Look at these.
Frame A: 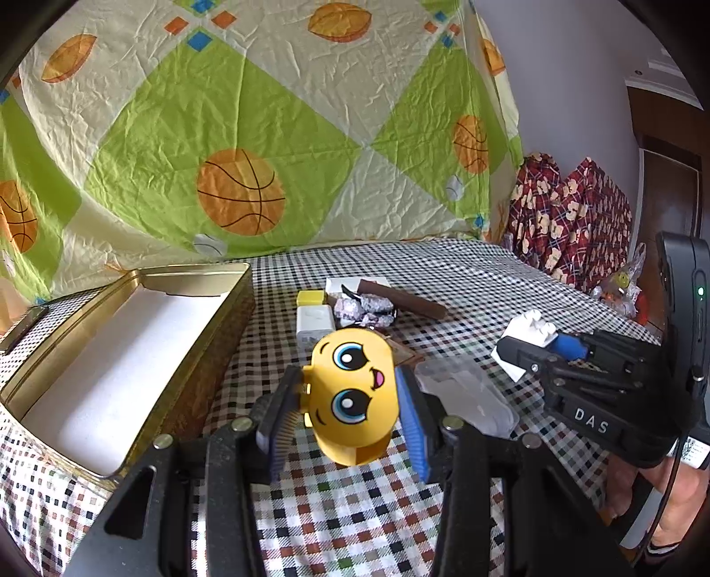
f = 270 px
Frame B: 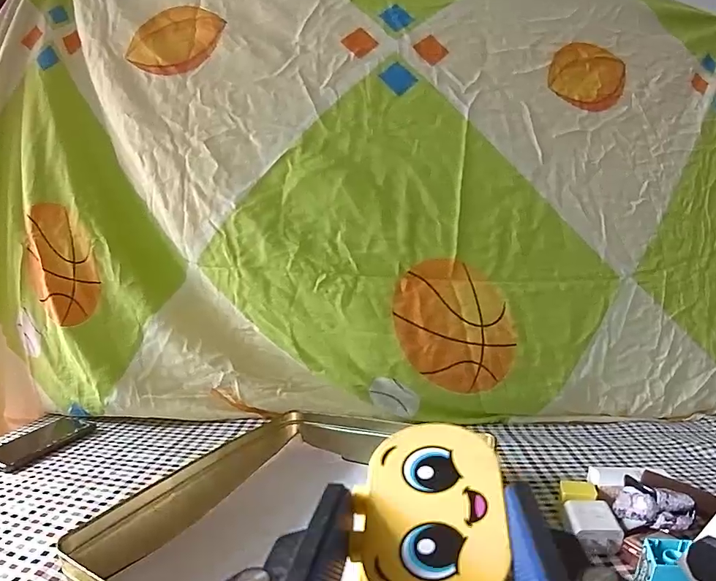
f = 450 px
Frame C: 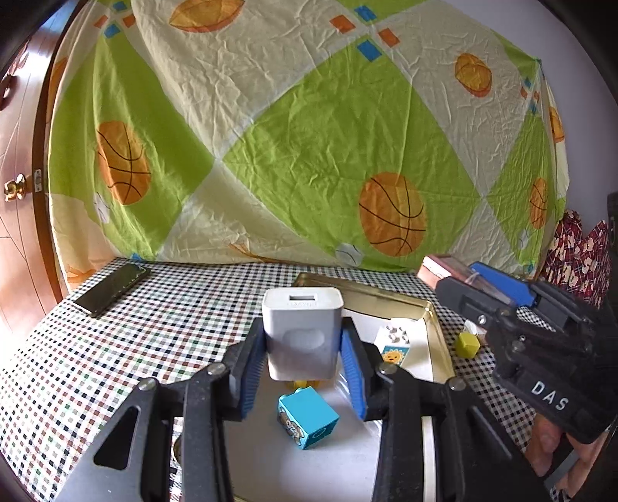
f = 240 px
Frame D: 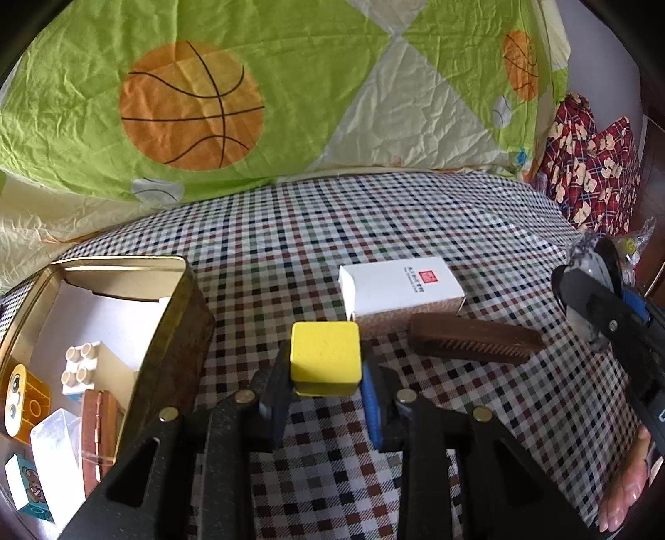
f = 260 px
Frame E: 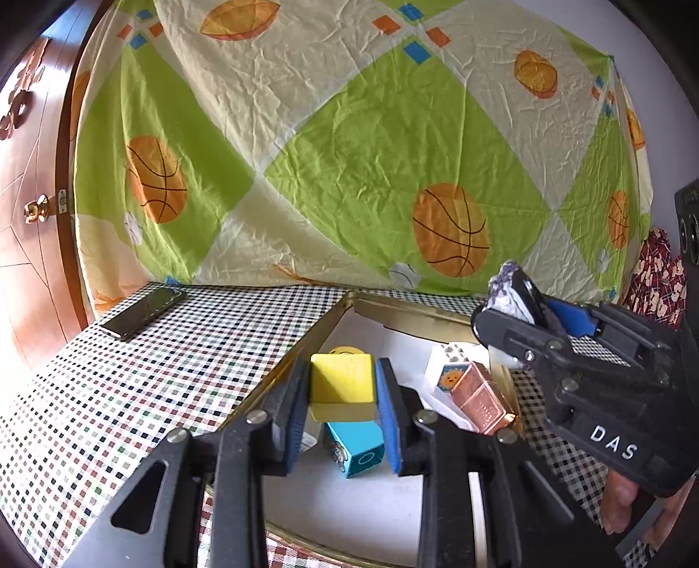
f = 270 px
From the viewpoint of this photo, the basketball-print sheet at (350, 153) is 35cm away.
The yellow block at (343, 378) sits 10cm from the camera.
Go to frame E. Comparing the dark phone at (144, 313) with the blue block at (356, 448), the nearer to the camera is the blue block.
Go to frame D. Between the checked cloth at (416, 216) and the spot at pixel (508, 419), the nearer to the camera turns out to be the spot at pixel (508, 419).
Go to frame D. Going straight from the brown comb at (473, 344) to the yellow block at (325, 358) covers 9cm.
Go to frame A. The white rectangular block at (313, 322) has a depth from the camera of 26cm.
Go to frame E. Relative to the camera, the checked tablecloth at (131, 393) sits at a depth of 20cm.
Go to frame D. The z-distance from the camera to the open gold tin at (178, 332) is 11cm.
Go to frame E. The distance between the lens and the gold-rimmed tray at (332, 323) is 32cm.
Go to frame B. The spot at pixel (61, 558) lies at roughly 15cm from the camera.
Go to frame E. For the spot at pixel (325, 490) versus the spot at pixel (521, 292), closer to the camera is the spot at pixel (521, 292).
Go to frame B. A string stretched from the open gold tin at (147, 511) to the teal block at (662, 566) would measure 30cm.
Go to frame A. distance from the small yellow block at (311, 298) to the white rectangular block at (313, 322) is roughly 5cm
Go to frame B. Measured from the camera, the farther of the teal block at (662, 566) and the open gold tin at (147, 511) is the open gold tin.
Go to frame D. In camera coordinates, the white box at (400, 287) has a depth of 15cm.
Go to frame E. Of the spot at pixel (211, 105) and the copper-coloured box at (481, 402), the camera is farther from the spot at pixel (211, 105).
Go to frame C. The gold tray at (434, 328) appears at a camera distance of 26cm.
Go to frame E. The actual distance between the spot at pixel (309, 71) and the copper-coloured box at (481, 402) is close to 47cm.
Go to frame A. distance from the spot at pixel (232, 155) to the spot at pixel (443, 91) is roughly 49cm
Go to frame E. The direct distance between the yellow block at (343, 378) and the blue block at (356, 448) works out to 8cm.
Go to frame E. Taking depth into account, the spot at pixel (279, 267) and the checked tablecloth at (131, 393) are 31cm apart.
